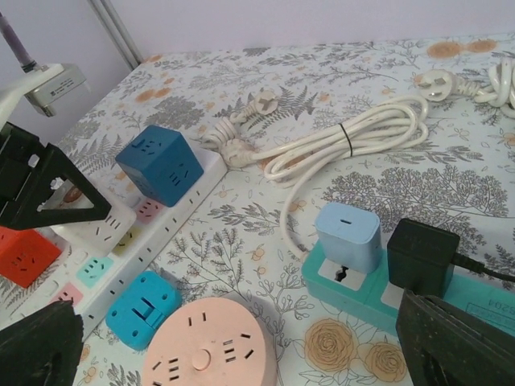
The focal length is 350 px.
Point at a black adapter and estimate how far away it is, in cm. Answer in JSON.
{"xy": [422, 253], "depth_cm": 20.1}
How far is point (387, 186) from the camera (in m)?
0.336
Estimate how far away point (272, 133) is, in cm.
45.1
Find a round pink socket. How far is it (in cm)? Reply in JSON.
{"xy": [207, 354], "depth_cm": 25.6}
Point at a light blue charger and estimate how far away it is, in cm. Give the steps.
Pixel: (348, 233)
Edges: (316, 227), (380, 246)
Apparent size = √((380 − 316)² + (246 − 227)²) = 67 px
Real size ≈ 4.6 cm
Depth = focal length × real size ÷ apparent size = 350 × 4.6 ÷ 67 = 24.0 cm
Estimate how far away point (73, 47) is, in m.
0.709
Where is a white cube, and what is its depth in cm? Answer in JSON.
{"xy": [94, 229], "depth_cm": 31.1}
